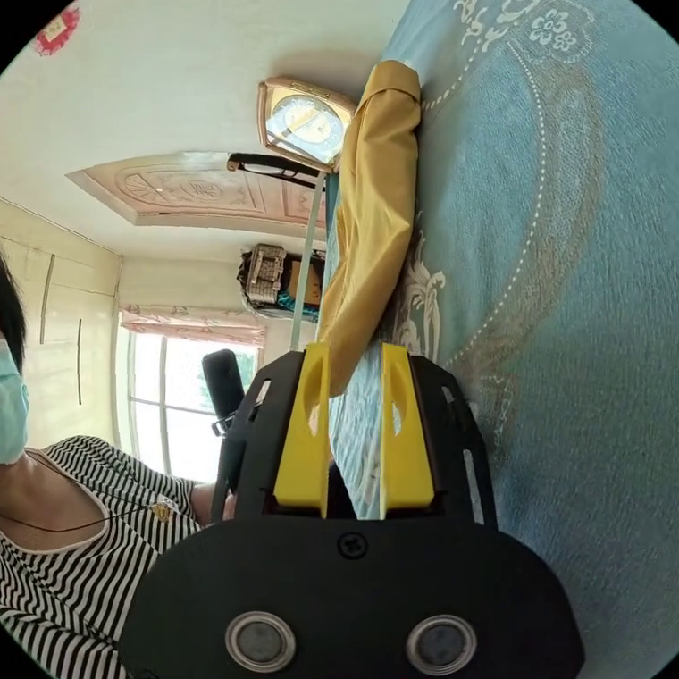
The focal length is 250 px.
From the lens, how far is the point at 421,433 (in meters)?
0.073

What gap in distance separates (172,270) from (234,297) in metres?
0.946

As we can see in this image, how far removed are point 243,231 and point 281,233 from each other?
1.102ft

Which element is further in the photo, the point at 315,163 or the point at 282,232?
the point at 282,232

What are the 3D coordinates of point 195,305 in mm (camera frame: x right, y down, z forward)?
(-1797, -431, 2827)

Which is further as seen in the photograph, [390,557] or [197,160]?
[197,160]

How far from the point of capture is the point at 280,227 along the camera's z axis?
1952 millimetres

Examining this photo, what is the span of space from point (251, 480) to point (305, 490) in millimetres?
16

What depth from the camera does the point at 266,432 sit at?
74mm

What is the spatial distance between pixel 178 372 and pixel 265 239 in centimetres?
229.2

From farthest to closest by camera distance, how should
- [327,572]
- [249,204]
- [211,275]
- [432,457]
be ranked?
[211,275] > [249,204] > [432,457] > [327,572]

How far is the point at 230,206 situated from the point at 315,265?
0.964 meters

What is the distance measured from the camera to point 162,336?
298.1cm

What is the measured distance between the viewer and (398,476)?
0.062 m

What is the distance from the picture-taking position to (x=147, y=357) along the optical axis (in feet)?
9.878

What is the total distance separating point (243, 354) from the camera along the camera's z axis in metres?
3.040

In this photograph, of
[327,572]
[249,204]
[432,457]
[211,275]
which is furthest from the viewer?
[211,275]

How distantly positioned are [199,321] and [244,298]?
0.879 m

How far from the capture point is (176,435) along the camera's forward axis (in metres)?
3.125

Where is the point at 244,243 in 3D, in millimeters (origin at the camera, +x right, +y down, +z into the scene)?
(-915, -923, 2223)

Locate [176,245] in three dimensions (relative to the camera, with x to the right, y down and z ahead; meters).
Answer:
(-1.798, -1.049, 2.334)

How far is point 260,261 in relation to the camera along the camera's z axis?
7.103ft
